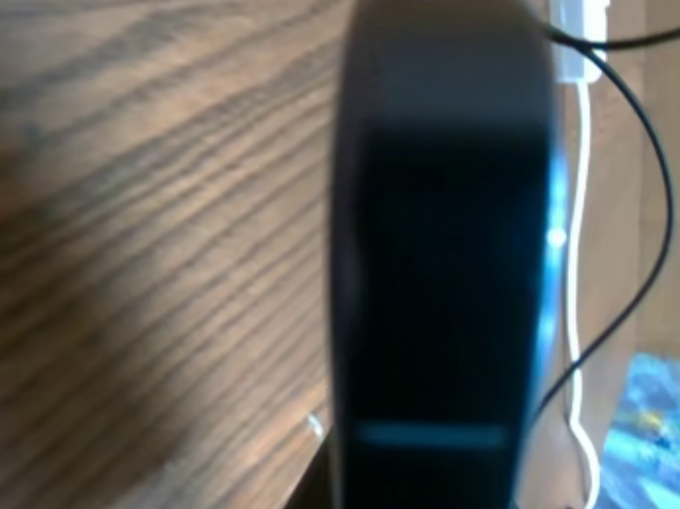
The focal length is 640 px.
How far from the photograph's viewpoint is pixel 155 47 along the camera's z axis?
147 millimetres

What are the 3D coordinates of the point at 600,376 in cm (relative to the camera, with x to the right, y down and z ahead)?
(28.1, 13.2, 67.2)

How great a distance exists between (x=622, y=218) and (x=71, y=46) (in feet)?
2.25

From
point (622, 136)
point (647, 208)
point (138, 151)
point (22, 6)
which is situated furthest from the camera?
point (647, 208)

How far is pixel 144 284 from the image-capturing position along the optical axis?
0.15 meters

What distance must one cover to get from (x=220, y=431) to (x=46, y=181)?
8.5 centimetres

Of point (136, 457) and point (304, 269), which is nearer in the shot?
point (136, 457)

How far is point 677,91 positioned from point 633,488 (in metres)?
0.64

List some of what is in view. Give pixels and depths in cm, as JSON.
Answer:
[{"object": "phone", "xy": [443, 208], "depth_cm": 4.1}]

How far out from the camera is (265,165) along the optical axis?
18.3 centimetres

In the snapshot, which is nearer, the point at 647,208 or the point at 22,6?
the point at 22,6

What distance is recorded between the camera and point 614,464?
40.05 inches

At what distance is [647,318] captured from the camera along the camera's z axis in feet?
2.91

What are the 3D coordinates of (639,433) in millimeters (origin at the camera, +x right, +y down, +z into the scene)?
(468, 280, 970)

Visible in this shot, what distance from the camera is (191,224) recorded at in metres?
0.16

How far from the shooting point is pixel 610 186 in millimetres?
618

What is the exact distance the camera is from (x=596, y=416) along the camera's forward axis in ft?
2.21
